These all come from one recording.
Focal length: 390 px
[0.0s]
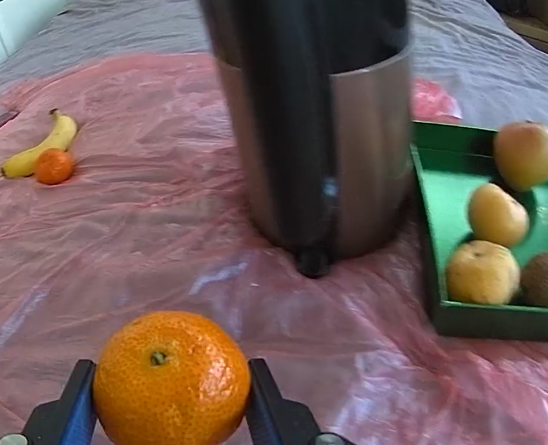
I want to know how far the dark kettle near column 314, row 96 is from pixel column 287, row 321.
About 14 cm.

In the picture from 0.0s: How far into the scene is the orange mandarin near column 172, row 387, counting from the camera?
About 9 cm.

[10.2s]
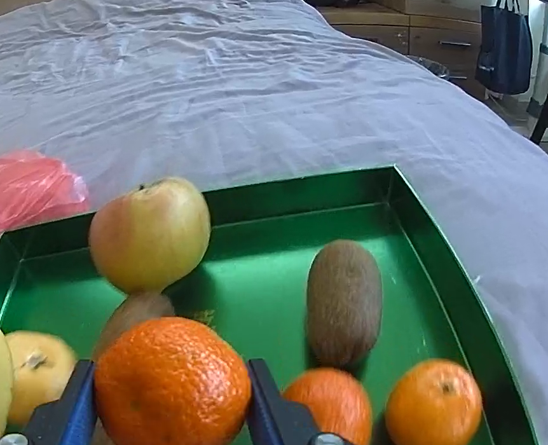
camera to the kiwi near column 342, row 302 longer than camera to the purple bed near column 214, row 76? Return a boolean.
False

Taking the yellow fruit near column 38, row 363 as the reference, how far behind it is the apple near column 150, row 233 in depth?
About 5 cm.

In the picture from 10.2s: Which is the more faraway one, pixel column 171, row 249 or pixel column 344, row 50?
Pixel column 344, row 50.

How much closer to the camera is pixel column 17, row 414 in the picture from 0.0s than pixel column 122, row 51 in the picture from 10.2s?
48 cm.

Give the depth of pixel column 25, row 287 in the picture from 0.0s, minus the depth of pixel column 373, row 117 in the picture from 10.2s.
-11 cm.

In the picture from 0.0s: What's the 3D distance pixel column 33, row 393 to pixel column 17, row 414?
About 2 cm.

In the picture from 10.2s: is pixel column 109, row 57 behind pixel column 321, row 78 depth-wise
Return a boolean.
True

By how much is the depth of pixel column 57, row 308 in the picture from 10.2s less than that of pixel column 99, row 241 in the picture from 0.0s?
9 cm.

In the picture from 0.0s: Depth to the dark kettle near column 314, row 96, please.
About 15 cm.

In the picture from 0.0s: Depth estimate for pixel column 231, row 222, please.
About 33 cm.

